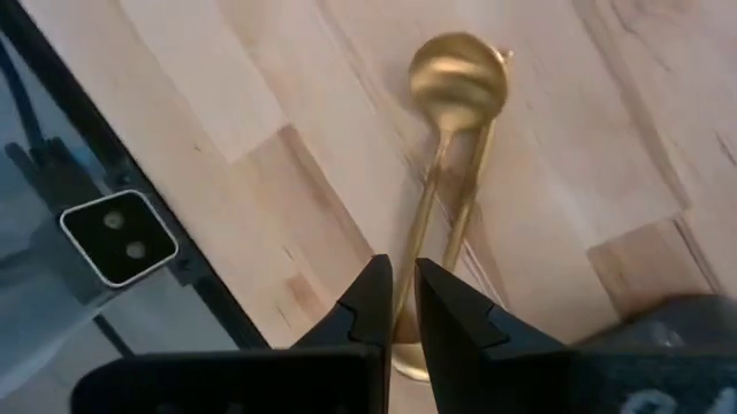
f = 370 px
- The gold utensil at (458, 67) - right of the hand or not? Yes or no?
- yes
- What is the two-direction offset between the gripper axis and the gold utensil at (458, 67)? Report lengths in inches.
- 0.8in right / 2.2in up
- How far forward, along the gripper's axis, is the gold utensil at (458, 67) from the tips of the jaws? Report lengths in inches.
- 2.3in
